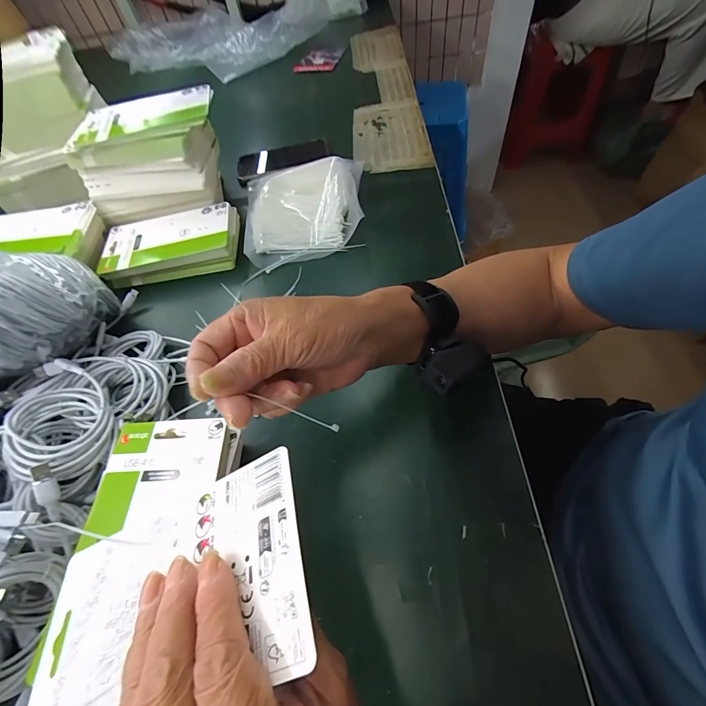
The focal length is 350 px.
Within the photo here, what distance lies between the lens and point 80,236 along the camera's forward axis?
468mm

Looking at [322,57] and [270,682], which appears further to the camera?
[322,57]

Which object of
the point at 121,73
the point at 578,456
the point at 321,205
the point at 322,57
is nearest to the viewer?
the point at 578,456

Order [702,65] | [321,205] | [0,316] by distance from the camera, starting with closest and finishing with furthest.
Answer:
[0,316] < [321,205] < [702,65]

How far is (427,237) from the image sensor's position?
47.6cm

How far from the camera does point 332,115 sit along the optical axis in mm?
725

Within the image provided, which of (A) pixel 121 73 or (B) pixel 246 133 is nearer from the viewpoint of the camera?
(B) pixel 246 133

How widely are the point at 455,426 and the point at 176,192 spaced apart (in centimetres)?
49.8

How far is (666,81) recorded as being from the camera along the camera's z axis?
1159mm

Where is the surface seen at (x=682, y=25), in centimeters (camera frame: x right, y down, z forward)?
(96.8, -95.9, 103.1)

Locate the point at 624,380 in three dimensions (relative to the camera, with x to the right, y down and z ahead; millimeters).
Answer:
(629, 64, 816)

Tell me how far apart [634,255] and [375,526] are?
0.295 m

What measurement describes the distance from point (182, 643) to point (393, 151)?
2.156 ft

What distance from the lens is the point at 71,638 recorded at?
0.201 metres

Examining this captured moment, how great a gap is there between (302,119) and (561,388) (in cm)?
87.3

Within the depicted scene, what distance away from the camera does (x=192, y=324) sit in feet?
1.630

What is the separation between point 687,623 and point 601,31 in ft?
5.240

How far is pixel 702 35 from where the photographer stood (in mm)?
1049

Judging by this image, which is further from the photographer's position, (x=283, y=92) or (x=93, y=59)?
(x=93, y=59)

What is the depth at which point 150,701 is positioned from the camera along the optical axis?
132 millimetres

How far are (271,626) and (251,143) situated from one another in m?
0.966

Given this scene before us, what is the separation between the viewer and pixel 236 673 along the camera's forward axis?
0.136 meters

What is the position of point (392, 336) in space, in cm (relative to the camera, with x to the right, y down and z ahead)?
(3.1, -1.3, 27.6)
